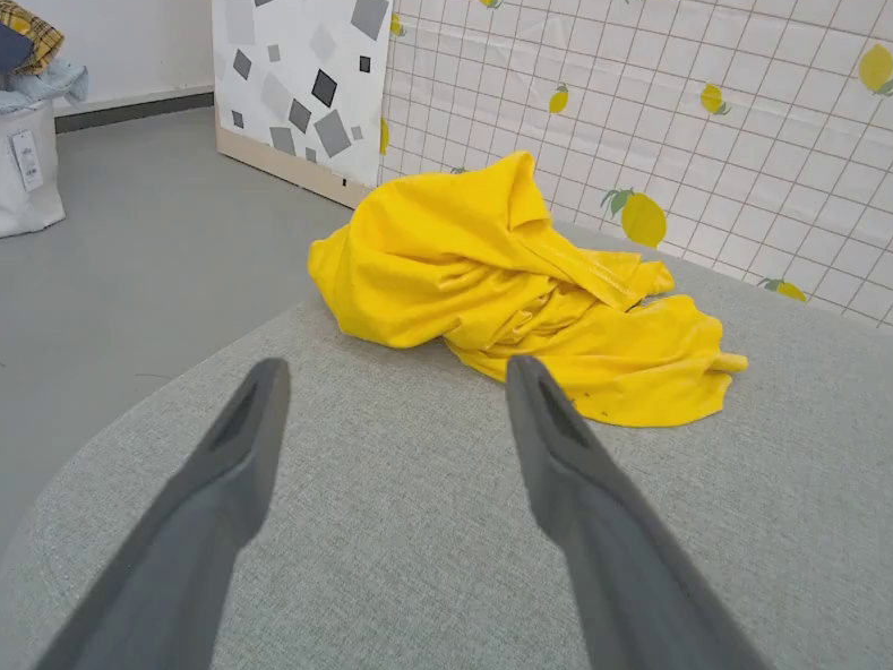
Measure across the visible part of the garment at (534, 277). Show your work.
Actual size ≈ 23.4 cm
Edges: (353, 214), (719, 342)
Size in pixels = √((719 - 353)² + (342 - 214)²) = 388 px
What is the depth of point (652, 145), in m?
0.900
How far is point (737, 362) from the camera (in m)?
0.314
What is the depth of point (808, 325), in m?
0.402
